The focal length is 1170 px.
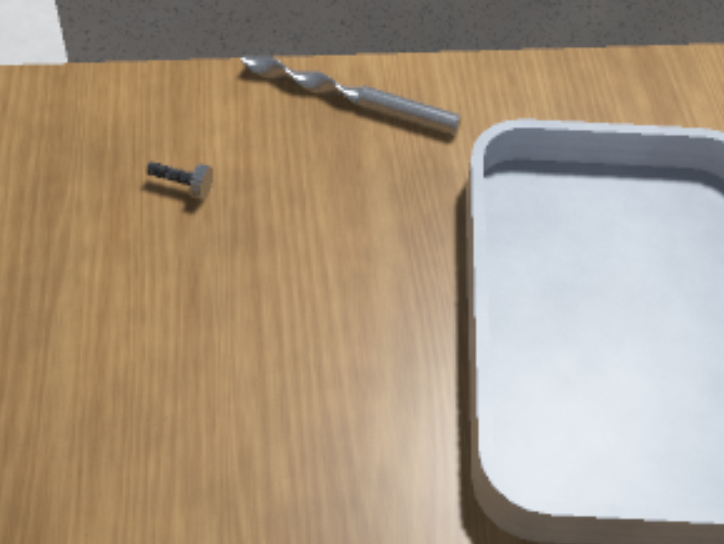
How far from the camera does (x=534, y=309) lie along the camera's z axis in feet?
1.99

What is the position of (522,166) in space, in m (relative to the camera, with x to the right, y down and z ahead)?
(0.091, -0.060, 0.670)

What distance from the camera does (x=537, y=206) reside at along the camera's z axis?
65.2 cm

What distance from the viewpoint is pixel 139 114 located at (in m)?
0.69

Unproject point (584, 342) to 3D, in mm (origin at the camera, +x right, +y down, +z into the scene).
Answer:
(113, 36, 596)

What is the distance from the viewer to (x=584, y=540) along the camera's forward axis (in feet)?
1.73

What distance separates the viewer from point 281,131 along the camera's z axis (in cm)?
68.5

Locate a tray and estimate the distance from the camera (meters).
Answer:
[637, 342], 0.598 meters

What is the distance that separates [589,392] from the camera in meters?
0.58

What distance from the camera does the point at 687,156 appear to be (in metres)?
0.67

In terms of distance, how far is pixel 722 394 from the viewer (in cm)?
58.0

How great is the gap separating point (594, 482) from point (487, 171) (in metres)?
0.20
